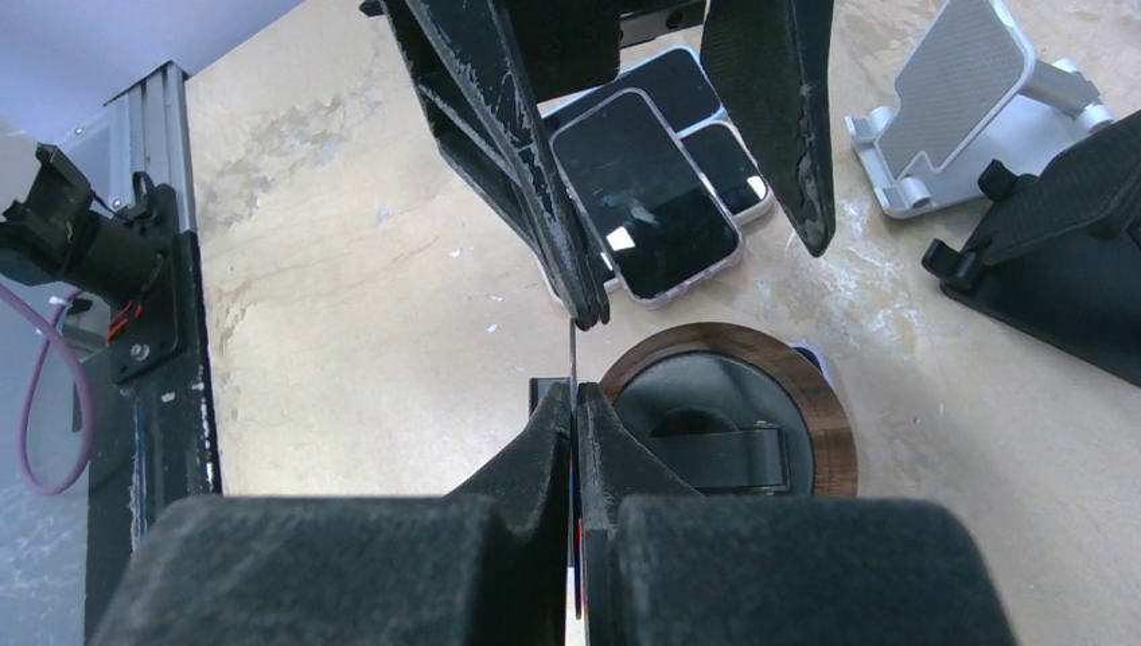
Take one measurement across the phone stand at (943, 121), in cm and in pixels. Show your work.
Real span ≈ 10.3 cm
Endpoints: (868, 175), (1035, 57)
Apparent span = sqrt((1035 - 868)^2 + (175 - 57)^2) = 204 px
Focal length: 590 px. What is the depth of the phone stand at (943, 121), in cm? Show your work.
Depth = focal length * real span / apparent span = 590 * 10.3 / 204 = 29.8 cm
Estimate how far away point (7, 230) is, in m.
0.391
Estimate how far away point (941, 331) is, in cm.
30.1
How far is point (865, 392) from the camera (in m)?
0.301
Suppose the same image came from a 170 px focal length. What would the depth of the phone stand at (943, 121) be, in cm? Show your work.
Depth = focal length * real span / apparent span = 170 * 10.3 / 204 = 8.6 cm
